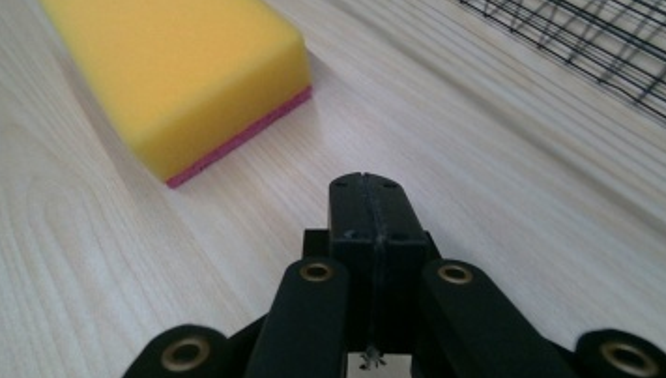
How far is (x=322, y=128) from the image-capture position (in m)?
0.156

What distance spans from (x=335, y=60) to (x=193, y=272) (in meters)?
0.101

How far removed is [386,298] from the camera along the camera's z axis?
0.077 meters

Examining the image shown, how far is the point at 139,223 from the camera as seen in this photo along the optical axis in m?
0.147

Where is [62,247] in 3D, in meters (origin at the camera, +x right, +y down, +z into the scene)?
(-0.099, 0.022, 0.145)

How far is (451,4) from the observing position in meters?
0.177

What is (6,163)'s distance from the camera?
0.542 feet

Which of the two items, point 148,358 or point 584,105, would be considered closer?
point 148,358

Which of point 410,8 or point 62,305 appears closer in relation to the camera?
point 62,305

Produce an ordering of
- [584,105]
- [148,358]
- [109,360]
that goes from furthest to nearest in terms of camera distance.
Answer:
[584,105] > [109,360] > [148,358]

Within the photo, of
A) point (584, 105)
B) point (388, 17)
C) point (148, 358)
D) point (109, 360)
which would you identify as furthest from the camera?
point (388, 17)

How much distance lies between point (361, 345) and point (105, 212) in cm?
11.7

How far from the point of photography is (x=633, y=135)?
0.467ft

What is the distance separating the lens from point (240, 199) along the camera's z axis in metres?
0.147

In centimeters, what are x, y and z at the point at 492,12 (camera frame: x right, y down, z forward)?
(6.8, -7.6, 17.2)

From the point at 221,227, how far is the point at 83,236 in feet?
0.174

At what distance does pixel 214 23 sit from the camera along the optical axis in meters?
0.144

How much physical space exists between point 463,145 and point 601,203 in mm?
47

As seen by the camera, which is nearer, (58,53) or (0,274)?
(0,274)

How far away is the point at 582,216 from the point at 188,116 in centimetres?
13.2

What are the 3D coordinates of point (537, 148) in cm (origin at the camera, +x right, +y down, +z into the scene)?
(7.2, -1.4, 14.4)

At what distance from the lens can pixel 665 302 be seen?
120 mm

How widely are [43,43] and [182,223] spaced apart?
0.440 ft
